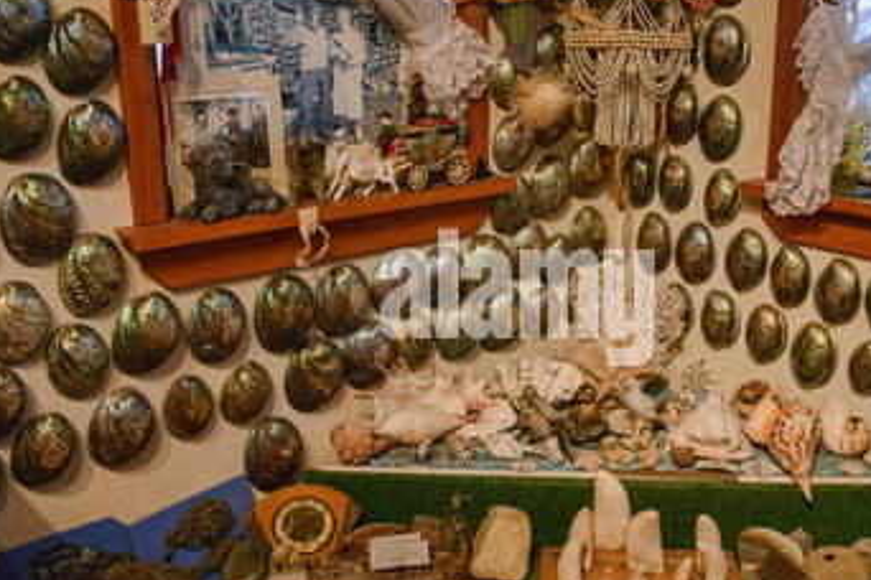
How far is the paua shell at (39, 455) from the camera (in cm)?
241.4
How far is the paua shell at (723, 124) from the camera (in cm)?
304.5
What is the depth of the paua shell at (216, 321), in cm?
262.3
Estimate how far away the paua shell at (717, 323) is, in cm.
319.3
